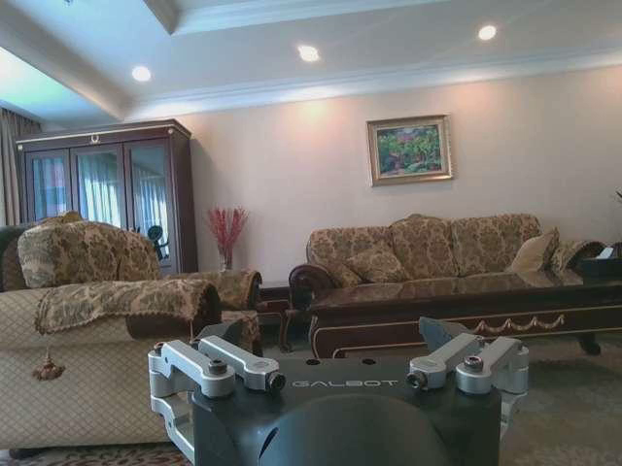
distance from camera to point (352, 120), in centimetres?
365.9 cm.
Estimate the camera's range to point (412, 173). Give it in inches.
141.3 in.
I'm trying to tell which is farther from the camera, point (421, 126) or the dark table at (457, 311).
Point (421, 126).
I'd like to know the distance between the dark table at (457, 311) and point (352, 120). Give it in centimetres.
254.8 cm.
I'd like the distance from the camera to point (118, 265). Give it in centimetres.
188.8 cm.
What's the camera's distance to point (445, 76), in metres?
3.609 m.
